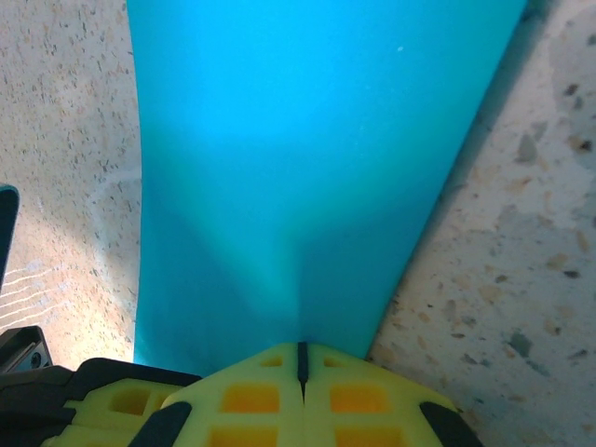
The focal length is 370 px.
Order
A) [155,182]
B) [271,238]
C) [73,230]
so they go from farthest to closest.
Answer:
1. [73,230]
2. [155,182]
3. [271,238]

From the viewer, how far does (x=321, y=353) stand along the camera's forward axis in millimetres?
82

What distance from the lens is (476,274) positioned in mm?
61

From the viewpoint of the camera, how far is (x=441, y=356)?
6.9 cm

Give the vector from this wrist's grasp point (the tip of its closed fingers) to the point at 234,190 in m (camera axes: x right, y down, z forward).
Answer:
(-0.018, -0.044, 0.001)

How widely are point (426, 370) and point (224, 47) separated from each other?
8.2 cm

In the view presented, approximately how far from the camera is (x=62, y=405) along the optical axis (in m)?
0.097

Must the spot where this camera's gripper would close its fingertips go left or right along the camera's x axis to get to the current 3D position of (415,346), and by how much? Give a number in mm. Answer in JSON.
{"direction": "right", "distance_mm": 22}

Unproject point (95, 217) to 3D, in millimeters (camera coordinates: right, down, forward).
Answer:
(-93, -4, 166)

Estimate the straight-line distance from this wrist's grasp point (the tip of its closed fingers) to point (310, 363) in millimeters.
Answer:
17

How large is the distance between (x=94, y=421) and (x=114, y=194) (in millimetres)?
84

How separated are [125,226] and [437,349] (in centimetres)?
12.6

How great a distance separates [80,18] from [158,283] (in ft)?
0.321

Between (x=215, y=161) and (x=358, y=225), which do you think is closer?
(x=358, y=225)

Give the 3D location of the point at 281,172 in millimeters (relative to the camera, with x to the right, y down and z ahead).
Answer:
(-4, -12, 82)

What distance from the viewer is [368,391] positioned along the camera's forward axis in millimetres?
69

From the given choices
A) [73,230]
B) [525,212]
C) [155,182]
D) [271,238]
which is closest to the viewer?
[525,212]

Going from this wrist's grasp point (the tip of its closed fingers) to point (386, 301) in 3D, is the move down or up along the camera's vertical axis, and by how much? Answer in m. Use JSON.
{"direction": "up", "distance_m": 0.020}

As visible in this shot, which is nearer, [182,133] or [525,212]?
[525,212]

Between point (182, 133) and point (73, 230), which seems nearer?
point (182, 133)

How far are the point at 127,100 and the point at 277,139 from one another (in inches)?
2.73

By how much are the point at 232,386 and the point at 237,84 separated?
65 mm

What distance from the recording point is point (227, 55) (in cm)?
8.2

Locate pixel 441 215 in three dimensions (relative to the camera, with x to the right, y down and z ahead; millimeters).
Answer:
(24, -2, 62)

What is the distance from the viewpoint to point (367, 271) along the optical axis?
74 millimetres

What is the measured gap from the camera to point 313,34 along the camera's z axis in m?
0.067

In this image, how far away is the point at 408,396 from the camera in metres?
0.064
